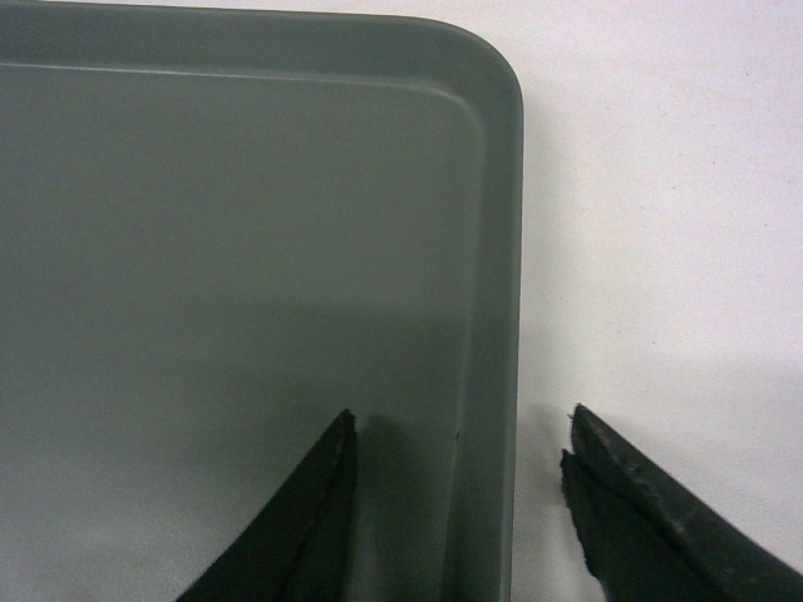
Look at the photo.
The lateral correction needed for the bare checkout near (665,188) is to the right.
The bare checkout near (665,188) sits 13.8 centimeters from the camera.
To center on the tray near (227,226), the arm must translate left.
Projected onto the approach axis, the distance from the fingertips to the tray near (227,226) comes to 4.6 centimeters.
